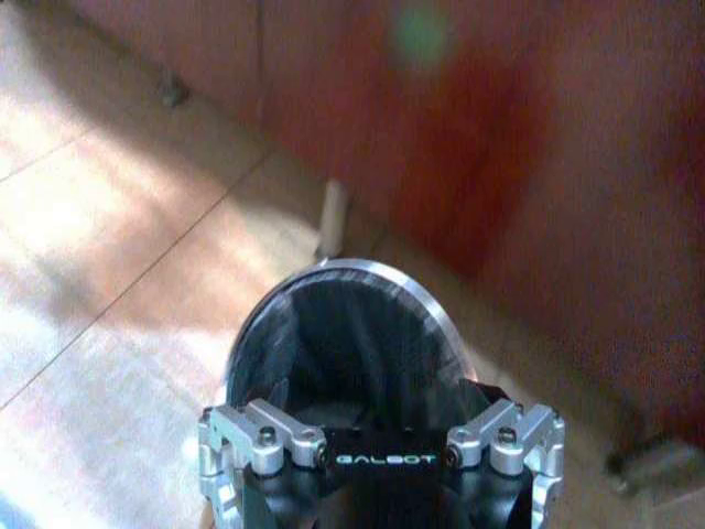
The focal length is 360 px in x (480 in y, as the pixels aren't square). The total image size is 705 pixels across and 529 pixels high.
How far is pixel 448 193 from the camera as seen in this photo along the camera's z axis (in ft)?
1.39

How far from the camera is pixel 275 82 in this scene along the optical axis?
469 millimetres

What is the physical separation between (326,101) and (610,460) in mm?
616

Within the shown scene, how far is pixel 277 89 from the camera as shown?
18.68 inches

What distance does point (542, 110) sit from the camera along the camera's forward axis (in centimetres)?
33.4

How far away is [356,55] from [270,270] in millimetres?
321

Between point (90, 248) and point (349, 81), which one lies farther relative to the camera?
point (90, 248)

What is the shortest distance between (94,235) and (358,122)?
466mm

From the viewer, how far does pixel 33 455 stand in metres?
0.43

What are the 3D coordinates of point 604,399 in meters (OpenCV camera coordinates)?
(0.445, 0.172, 0.636)

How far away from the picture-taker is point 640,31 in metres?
0.27

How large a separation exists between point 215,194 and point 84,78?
37.2 cm

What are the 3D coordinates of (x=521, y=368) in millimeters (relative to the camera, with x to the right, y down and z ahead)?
(295, 129, 633)

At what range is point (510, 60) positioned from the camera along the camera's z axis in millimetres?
327

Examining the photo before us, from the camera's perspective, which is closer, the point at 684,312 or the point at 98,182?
the point at 684,312

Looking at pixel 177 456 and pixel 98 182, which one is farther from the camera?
pixel 98 182

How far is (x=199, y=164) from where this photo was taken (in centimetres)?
69.8
